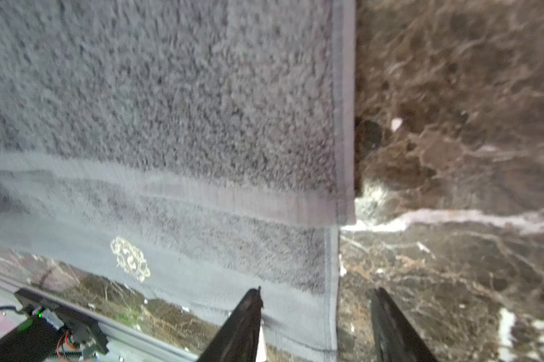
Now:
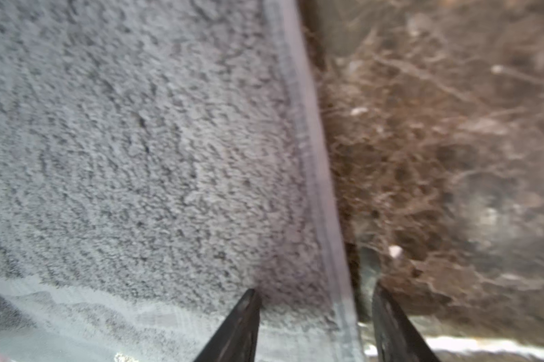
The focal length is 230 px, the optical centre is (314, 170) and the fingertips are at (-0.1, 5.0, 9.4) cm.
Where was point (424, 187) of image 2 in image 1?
[434, 57]
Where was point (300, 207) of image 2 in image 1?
[324, 59]
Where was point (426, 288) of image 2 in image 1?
[416, 162]
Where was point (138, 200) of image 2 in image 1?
[163, 51]
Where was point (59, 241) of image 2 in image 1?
[70, 105]
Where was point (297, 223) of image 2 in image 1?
[318, 76]
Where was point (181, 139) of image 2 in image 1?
out of view
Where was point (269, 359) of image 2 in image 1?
[271, 219]
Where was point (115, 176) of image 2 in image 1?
[142, 23]
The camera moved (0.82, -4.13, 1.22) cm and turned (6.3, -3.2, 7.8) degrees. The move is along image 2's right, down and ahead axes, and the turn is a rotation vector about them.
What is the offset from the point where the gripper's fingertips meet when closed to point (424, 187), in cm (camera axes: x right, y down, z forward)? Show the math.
Same point in image 1: (434, 57)
Lens distortion: small
With the camera's turn undone = (434, 57) rotated by (-6.3, 3.2, -7.8) degrees = (430, 69)
Parallax in y = 69 − 187 = -118 px
Pixels from centre = 69 − 170 = -101 px
Depth = (focal length × move down − pixels from centre × move ahead) / parallax = (230 × (-4.13) − (-101) × 1.22) / (-118) = (-949.9 − (-123.22)) / (-118) = -826.68 / (-118) = 7.0 cm
Right of the camera = (x − centre x) × depth / focal length = (424 − 314) × 7.0 / 230 = 3.3 cm
Down from the camera = (y − centre y) × depth / focal length = (187 − 170) × 7.0 / 230 = 0.5 cm
From the fingertips = (right, down, depth) − fingertips = (3.3, 0.5, 7.0) − (-0.1, 5.0, 9.4) = (3.4, -4.5, -2.4) cm
Between the fingers? no
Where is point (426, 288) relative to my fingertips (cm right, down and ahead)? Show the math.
Same point in image 1: (416, 162)
Lens distortion: small
With the camera's turn undone = (416, 162) rotated by (-6.3, 3.2, -7.8) degrees = (431, 172)
Parallax in y = 172 − 288 = -116 px
Pixels from centre = 172 − 170 = 2 px
Depth = (focal length × move down − pixels from centre × move ahead) / parallax = (230 × (-4.13) − 2 × 1.22) / (-116) = (-949.9 − 2.44) / (-116) = -952.34 / (-116) = 8.2 cm
Right of the camera ≈ 4.0 cm
Down from the camera ≈ 4.0 cm
From the fingertips = (right, down, depth) − fingertips = (4.0, 4.0, 8.2) − (-0.1, 5.0, 9.4) = (4.1, -1.0, -1.2) cm
Between the fingers? maybe
